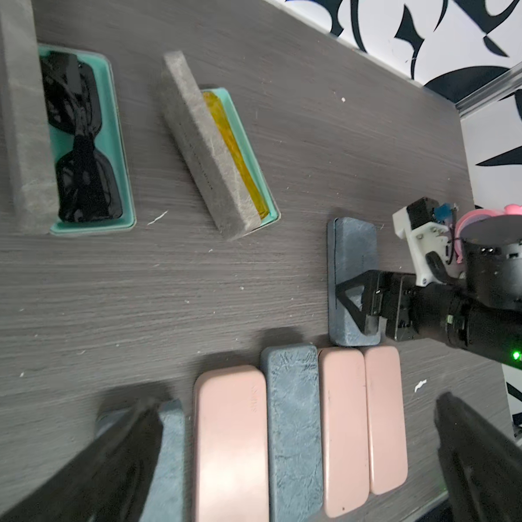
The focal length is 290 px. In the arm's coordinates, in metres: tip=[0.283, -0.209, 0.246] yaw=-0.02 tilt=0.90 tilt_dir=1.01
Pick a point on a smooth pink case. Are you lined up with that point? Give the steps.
Smooth pink case: at (230, 392)
Spot straight below the gripper: (161, 367)
Offset right in the image ≈ 0.056 m
Offset up in the image ≈ -0.022 m
Image right, in the arm's axes = (cos(yaw), sin(yaw)) = (cos(-0.02), sin(-0.02)) = (1.000, -0.020)
Image up, in the arm's axes = (-sin(yaw), cos(yaw)) = (0.020, 1.000)
Move = offset right · image right + offset up · image up = 0.056 · (1.000, -0.020) + (-0.022) · (0.020, 1.000) = (0.056, -0.023) m
New position = tip + move = (0.283, -0.209) + (0.056, -0.023) = (0.339, -0.232) m
Distance to move = √(0.056² + (-0.023)²) = 0.061 m
Lined up (within 0.02 m)? 0.061 ≥ 0.02, so no
